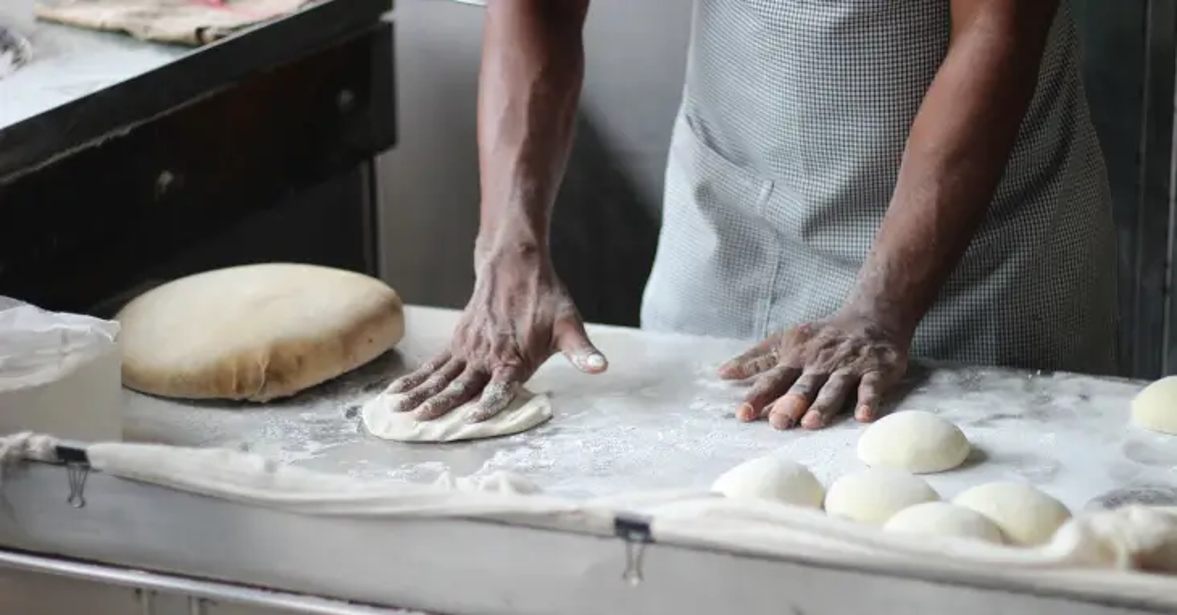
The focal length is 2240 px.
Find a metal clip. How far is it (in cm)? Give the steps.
Position in the image: (632, 544)
Edge pixels: (632, 515), (634, 586)
Apparent size = √((634 − 632)² + (586 − 515)²) = 71 px
Actual size ≈ 5.5 cm
Depth = focal length × actual size / apparent size = 2240 × 5.5 / 71 = 173.5 cm
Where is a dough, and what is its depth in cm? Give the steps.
Position in the image: (257, 331)
Edge pixels: (124, 347), (402, 315)
Apparent size = √((402 − 124)² + (347 − 315)²) = 280 px
Actual size ≈ 29.5 cm
Depth = focal length × actual size / apparent size = 2240 × 29.5 / 280 = 236.0 cm
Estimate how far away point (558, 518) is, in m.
1.73
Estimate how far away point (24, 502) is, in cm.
185.2
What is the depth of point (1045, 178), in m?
2.49
